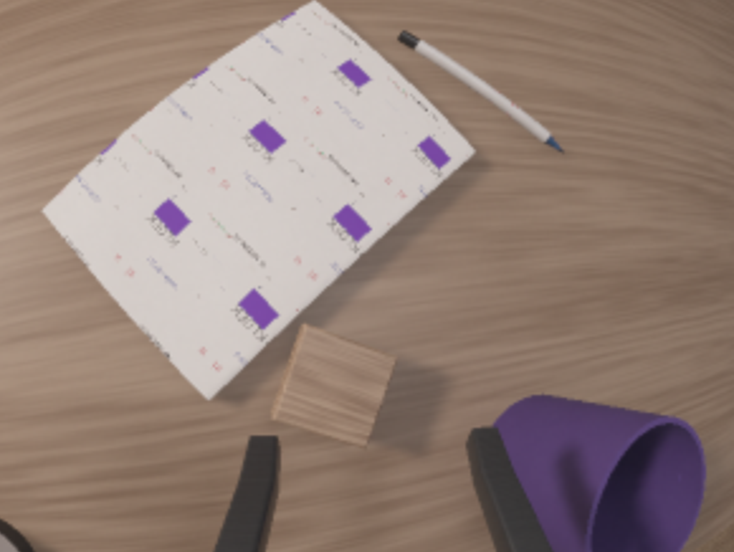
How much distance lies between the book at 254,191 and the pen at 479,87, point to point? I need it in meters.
About 0.165 meters.
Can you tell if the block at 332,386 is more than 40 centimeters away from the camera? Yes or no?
no
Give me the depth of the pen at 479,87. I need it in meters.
The depth is 0.282 meters.
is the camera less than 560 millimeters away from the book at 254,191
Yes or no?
yes
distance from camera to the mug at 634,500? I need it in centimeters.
Its depth is about 21.2 centimeters.
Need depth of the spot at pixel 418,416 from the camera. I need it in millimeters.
It's about 249 millimeters away.
